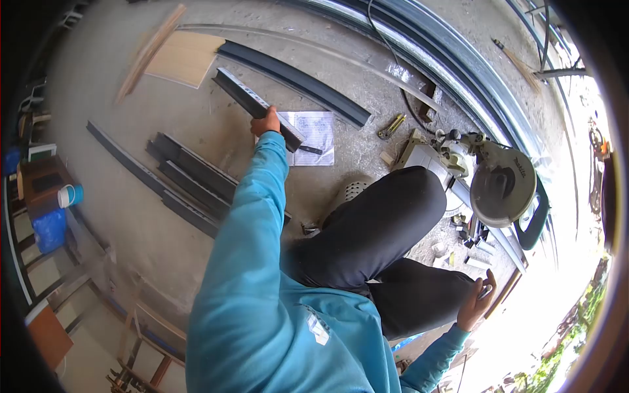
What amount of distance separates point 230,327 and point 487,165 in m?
0.78

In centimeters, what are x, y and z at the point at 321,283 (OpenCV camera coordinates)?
(2.4, 17.2, 40.0)

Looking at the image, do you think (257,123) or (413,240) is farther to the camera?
(257,123)

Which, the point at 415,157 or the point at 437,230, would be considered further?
the point at 437,230

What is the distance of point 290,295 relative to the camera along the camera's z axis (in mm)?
364

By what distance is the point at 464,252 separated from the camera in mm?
837

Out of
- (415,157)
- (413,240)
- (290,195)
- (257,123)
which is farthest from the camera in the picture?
(290,195)

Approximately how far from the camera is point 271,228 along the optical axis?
0.986 feet

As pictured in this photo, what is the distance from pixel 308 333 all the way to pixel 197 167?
2.238ft

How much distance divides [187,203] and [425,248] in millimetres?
1058

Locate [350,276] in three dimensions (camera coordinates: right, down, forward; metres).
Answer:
(0.083, 0.151, 0.382)

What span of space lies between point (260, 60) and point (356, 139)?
474 mm

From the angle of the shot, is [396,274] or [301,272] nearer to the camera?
[301,272]

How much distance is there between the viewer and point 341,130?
0.69 meters

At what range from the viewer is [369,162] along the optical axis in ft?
2.35

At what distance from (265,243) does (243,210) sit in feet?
0.22

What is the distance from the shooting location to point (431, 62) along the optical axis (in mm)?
511

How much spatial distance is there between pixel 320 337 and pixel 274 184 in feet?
0.94

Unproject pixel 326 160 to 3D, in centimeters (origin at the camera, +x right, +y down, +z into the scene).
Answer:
(5.9, -14.9, 71.3)

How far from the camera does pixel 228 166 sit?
0.72 metres

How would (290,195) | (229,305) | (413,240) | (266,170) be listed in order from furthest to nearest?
(290,195)
(266,170)
(413,240)
(229,305)

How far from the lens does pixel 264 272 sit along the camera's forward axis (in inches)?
8.89

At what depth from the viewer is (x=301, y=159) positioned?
2.327 feet
